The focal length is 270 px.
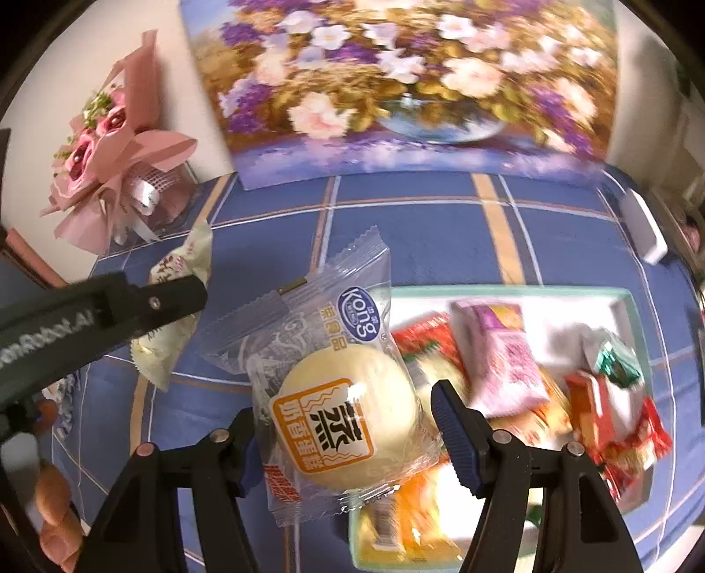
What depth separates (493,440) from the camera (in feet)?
0.225

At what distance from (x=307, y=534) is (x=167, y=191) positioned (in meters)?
0.492

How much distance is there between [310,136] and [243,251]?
17.8 centimetres

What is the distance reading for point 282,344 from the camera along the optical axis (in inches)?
3.21

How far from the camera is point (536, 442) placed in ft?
0.445

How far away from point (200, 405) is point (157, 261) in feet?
0.896

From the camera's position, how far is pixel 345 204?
0.321 meters

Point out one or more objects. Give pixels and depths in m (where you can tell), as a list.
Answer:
- pink packet [498, 352]: 0.168 m
- pink bouquet [110, 146]
- clear packet [344, 396]
- floral painting [396, 88]: 0.240 m
- tray [506, 290]: 0.208 m

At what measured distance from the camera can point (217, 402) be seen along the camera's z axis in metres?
0.232

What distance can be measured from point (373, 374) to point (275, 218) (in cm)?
31.0

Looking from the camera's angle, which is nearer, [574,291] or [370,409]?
[370,409]

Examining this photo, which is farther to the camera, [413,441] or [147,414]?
[147,414]

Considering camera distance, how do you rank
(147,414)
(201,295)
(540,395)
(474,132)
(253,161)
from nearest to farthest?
1. (201,295)
2. (540,395)
3. (147,414)
4. (474,132)
5. (253,161)

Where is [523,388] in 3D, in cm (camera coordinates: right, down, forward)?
(11.2, 5.3, 15.1)

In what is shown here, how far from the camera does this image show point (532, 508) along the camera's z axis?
138mm

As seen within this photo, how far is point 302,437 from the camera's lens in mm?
73

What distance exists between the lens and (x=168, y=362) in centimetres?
9.6

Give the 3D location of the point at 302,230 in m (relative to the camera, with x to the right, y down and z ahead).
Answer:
(-0.065, -0.095, 0.311)
